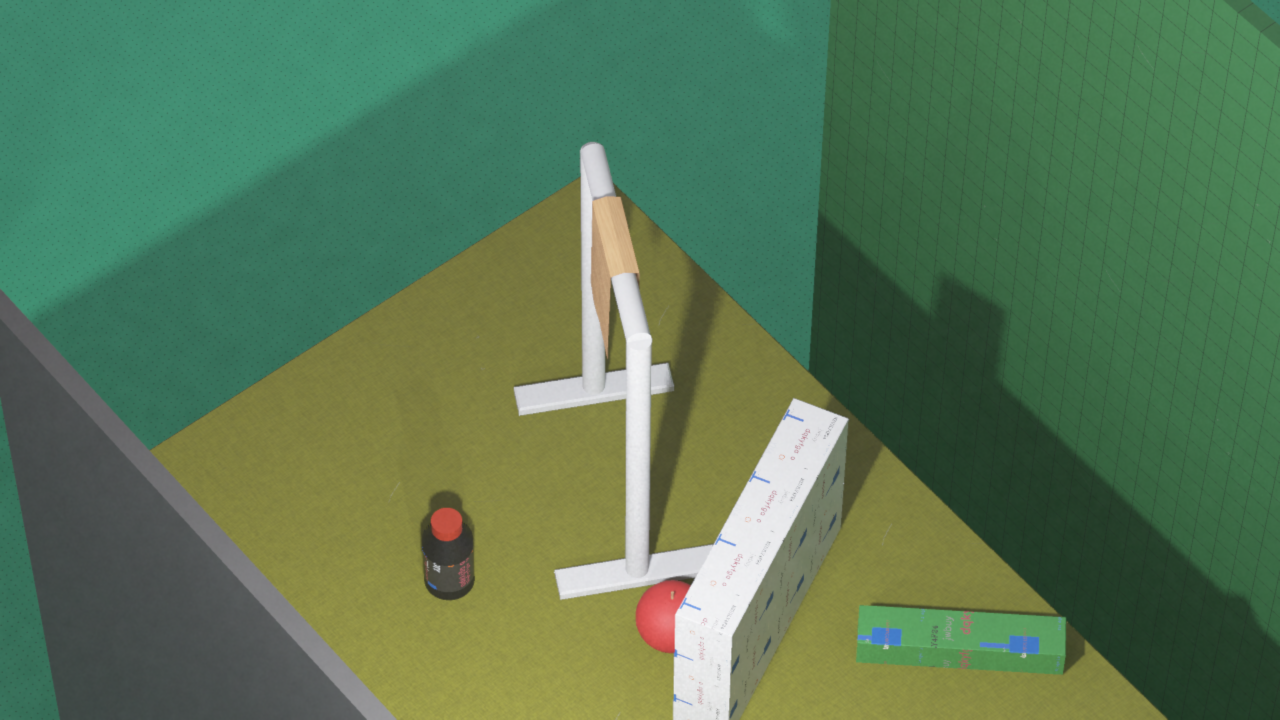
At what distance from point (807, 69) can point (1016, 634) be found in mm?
1527

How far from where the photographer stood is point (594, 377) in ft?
15.146

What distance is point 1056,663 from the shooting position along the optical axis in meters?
4.444

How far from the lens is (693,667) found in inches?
170.60

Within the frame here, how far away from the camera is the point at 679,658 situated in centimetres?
433.2

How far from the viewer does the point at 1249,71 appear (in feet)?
14.250

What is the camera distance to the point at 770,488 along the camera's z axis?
4358 mm

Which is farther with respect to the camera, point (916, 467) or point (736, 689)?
point (916, 467)

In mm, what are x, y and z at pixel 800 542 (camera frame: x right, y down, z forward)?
(154, 176, 4402)

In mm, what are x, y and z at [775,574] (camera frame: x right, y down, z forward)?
(129, 204, 4345)

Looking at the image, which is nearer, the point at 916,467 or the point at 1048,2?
the point at 1048,2

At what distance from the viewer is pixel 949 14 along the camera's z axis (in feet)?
15.604

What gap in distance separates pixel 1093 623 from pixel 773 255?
0.689m

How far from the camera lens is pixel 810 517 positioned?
14.449 ft

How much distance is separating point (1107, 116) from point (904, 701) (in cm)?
63.6

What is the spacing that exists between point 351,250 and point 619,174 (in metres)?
0.352

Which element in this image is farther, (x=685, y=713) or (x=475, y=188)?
(x=475, y=188)
